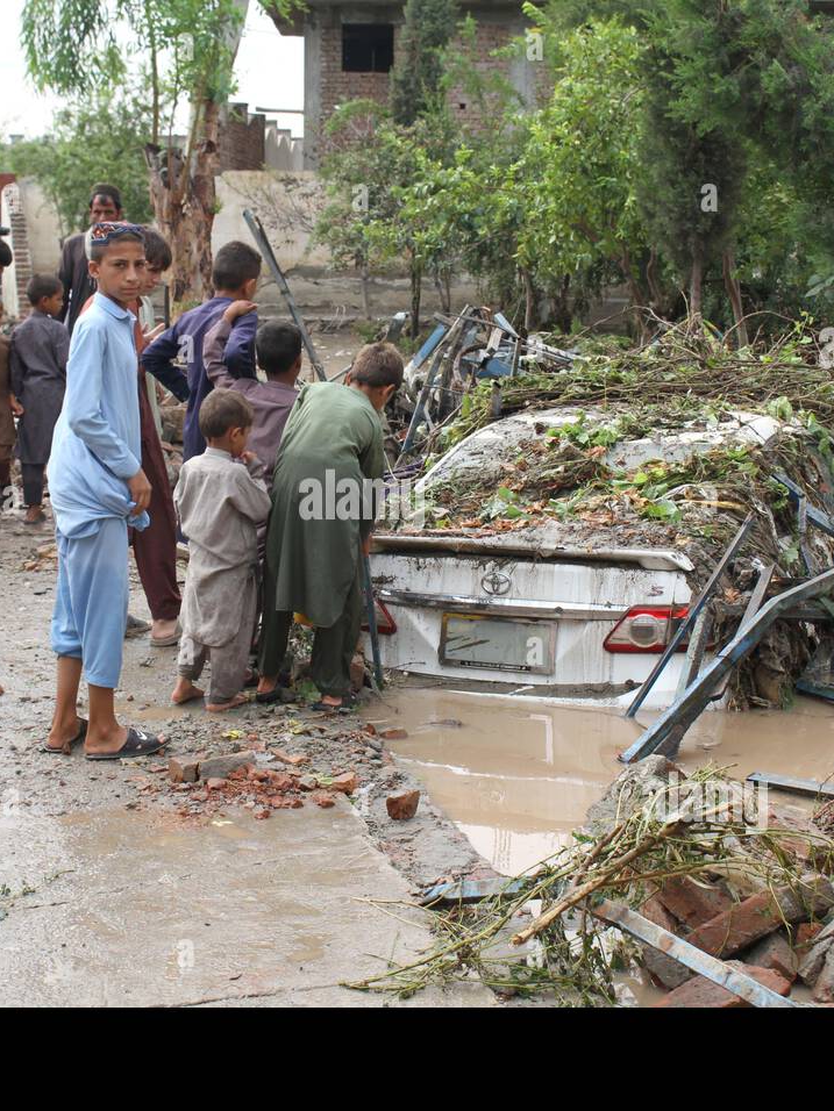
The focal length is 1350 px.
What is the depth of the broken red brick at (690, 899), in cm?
364.1
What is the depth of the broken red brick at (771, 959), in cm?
350.0
